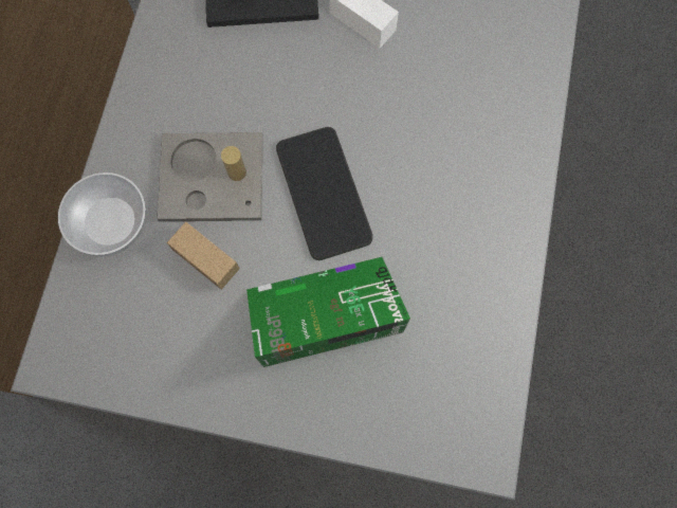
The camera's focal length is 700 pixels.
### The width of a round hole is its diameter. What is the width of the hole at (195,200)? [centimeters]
2.4

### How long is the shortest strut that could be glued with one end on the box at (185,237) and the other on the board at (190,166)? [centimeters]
1.0

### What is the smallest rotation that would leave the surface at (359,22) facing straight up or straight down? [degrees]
89

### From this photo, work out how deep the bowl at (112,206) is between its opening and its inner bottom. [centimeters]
2.8

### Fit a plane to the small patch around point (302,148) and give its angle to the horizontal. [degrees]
0

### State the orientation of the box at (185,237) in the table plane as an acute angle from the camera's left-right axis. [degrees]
39

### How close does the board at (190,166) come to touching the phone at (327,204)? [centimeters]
1.6

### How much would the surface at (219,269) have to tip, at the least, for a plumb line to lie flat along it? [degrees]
89

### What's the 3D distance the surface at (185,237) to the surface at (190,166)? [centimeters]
9.9

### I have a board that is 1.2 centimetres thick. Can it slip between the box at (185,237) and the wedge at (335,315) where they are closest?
yes

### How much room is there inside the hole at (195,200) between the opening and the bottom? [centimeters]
0.8

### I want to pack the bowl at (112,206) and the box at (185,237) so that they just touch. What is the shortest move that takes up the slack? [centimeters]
3.3

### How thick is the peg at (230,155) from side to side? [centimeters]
2.2

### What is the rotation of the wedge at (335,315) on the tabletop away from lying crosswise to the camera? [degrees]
14

